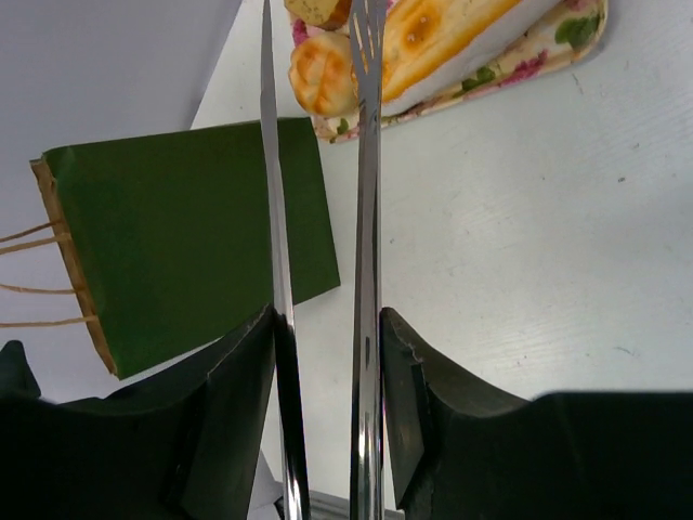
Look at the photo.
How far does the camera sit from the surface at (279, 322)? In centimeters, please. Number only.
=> 14.0
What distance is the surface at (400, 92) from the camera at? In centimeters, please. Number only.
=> 33.6
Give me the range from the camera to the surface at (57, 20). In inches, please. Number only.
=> 18.0
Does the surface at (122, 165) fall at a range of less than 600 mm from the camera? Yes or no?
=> yes
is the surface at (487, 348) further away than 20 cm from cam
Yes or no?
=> yes
